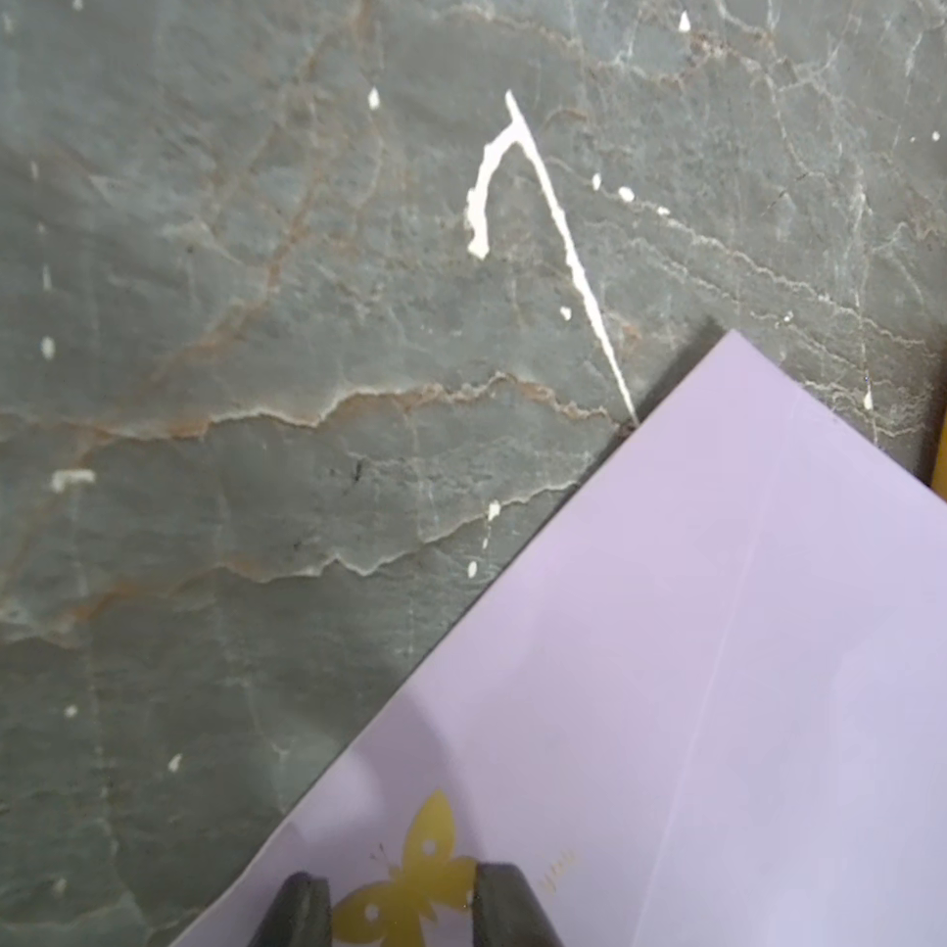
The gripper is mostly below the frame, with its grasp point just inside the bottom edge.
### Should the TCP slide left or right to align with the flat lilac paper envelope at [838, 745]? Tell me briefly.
Right, as far as I can tell.

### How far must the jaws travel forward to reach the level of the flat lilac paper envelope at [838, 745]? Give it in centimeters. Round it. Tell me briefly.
Still 4 cm.

